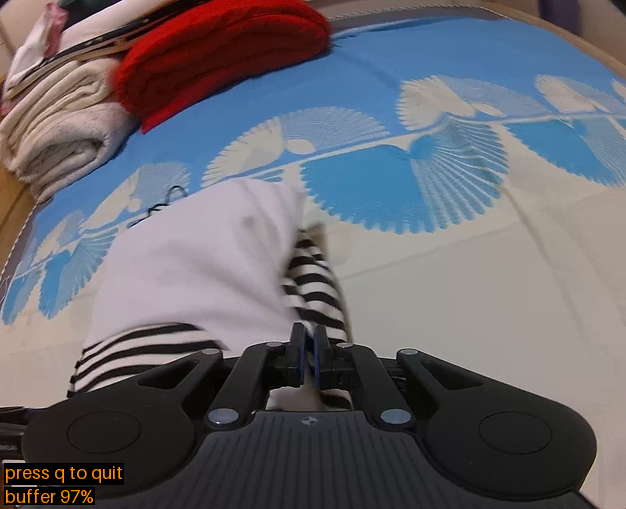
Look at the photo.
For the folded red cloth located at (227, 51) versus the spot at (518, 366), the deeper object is the folded red cloth located at (227, 51).
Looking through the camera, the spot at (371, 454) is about 0.046 meters away.
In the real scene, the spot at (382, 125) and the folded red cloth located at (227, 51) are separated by 0.465 meters, point to point.
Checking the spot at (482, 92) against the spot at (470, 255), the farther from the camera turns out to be the spot at (482, 92).
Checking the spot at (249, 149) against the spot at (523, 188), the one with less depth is the spot at (523, 188).
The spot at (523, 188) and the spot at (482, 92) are 0.239 meters apart.
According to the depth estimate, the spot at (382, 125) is 0.359 meters from the camera.
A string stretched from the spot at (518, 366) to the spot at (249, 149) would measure 0.425 meters.
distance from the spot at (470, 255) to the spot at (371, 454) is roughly 0.224 meters
